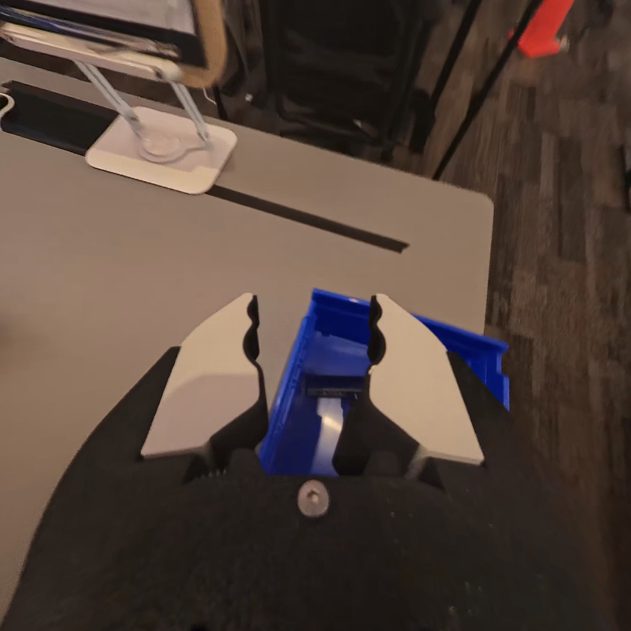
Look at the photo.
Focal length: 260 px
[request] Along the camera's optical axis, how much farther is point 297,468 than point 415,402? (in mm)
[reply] 237 millimetres.
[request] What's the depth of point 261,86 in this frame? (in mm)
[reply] 1748 millimetres.
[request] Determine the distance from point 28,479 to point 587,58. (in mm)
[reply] 3742 millimetres.
